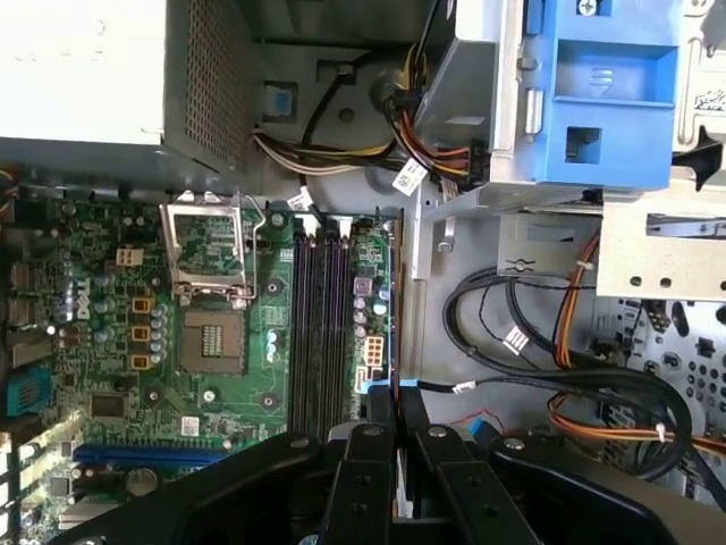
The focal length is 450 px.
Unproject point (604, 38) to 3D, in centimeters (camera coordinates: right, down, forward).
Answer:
(7.2, -7.2, 13.3)

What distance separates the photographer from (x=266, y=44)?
288mm

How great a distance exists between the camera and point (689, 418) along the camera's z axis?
0.224 m

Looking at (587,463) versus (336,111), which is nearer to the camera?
(587,463)

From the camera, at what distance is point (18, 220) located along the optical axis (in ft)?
0.852

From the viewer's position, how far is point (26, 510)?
0.297m

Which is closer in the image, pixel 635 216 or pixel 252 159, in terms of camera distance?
pixel 635 216

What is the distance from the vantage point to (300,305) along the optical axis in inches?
11.24

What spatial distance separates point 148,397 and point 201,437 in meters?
0.044

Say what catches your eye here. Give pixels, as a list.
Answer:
- ram (391, 307)

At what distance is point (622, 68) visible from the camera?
139mm

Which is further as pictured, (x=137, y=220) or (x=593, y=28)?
(x=137, y=220)

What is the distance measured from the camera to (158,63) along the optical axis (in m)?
0.140

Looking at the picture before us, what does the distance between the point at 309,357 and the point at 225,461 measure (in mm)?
188

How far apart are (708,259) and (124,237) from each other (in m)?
0.301

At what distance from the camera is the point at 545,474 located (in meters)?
0.098

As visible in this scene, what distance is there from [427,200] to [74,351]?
25.1cm

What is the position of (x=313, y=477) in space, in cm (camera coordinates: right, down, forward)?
(-1.2, 4.7, 10.4)
